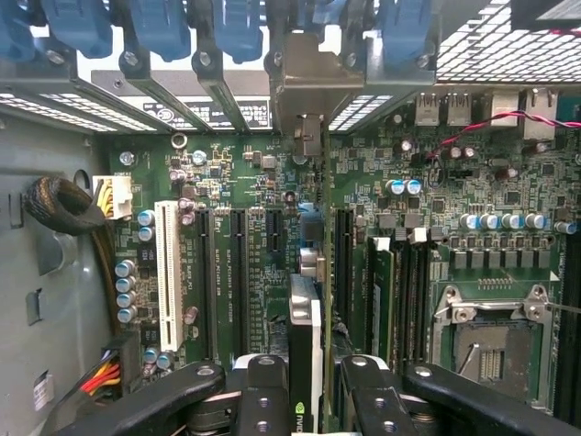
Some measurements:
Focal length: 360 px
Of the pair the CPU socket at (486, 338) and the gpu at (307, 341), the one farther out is the CPU socket.
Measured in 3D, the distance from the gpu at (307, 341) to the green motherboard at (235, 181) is 12.1cm.
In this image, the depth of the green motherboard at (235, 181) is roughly 21.2cm.
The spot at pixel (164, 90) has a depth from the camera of 11.6cm.
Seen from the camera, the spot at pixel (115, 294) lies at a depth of 21.3cm.
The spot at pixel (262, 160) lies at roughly 21.2cm from the camera.
